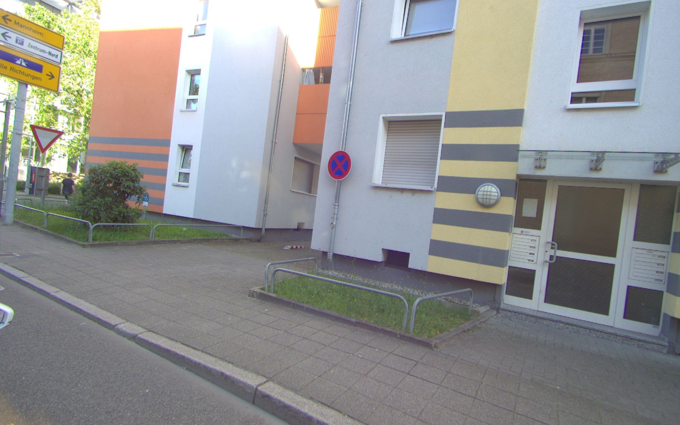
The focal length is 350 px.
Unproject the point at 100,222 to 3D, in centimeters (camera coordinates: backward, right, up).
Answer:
(-892, -616, -2)

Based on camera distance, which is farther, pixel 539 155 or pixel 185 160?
pixel 185 160

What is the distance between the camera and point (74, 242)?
8.10m

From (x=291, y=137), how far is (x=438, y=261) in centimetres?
862

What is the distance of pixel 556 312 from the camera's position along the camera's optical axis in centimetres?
569

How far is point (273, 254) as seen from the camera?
1011 cm

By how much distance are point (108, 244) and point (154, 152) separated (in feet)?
23.0

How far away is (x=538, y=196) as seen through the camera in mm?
5867

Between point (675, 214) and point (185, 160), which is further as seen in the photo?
point (185, 160)

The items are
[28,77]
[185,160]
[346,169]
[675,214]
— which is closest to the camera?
[675,214]

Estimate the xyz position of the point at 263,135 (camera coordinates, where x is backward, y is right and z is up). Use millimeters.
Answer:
(-11807, -2636, 2803)

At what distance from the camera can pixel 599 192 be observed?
6.57 m

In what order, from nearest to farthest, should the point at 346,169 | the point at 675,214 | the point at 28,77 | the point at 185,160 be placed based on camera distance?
the point at 675,214 < the point at 346,169 < the point at 28,77 < the point at 185,160

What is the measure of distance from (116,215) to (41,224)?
2286mm

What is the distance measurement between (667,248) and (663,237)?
0.16 m

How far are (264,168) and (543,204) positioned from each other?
28.3ft

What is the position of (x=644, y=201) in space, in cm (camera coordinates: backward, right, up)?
(-514, 446, 29)

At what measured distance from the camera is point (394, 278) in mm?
6775

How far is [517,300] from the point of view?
5.99 m

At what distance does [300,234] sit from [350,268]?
7.84 meters

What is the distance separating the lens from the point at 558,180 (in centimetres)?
574

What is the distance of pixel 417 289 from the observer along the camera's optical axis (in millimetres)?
6525

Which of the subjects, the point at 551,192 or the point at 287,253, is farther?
the point at 287,253
